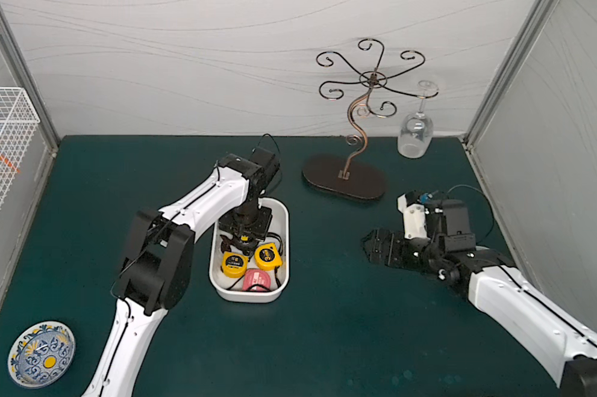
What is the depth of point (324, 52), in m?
0.950
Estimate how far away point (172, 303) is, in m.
0.631
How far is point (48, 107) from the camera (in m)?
1.166
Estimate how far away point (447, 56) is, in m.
1.086
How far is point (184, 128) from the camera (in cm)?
126.1
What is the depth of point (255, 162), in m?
0.859
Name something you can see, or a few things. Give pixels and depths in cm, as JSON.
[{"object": "copper scroll glass stand", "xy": [328, 174], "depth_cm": 113.6}]
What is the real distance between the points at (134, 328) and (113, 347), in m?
0.047
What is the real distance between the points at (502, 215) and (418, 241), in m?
0.511
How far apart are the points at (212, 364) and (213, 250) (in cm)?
22.3
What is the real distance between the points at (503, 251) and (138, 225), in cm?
87.1
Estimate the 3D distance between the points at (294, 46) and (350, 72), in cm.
19.3
